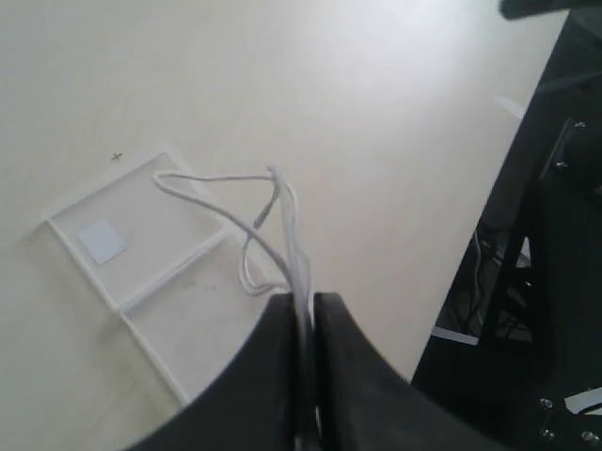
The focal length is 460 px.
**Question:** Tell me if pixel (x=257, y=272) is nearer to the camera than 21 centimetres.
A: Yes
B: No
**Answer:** B

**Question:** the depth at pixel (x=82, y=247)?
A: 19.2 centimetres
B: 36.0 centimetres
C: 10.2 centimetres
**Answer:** B

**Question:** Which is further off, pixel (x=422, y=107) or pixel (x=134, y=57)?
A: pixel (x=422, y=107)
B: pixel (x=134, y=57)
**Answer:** A

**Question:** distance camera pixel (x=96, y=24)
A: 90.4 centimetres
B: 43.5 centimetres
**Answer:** B

